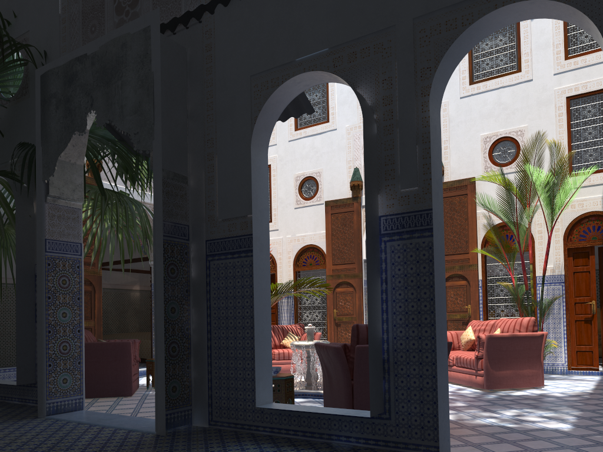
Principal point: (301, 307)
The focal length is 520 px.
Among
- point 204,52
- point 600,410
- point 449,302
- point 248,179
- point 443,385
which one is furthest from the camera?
point 449,302

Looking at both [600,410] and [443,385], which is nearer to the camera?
[443,385]

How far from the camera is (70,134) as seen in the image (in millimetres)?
3340

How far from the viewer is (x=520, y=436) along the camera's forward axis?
303cm

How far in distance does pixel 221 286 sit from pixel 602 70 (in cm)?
561

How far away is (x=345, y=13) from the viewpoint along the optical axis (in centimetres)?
256

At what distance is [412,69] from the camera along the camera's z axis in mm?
2371

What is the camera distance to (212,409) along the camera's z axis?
3.03m

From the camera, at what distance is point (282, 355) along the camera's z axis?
6.82 metres

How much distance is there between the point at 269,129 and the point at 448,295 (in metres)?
4.67

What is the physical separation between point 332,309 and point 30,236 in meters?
4.58

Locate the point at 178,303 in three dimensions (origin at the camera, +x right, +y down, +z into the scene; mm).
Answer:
(-729, -24, 3049)

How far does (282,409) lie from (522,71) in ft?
19.5

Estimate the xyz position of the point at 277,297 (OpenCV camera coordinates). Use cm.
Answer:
(-34, -14, 721)

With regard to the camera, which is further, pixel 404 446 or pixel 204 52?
pixel 204 52

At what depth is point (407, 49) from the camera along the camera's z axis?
2386mm

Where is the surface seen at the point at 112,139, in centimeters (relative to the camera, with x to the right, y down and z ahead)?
(-157, -140, 428)

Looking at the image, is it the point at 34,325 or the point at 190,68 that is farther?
the point at 34,325

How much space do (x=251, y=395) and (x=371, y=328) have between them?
2.89 ft

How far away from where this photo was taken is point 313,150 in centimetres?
812

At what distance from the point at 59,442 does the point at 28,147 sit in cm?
254

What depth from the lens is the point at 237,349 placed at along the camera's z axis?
292 centimetres

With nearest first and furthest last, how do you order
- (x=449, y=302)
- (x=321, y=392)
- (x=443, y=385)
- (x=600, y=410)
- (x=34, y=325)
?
(x=443, y=385) → (x=600, y=410) → (x=34, y=325) → (x=321, y=392) → (x=449, y=302)
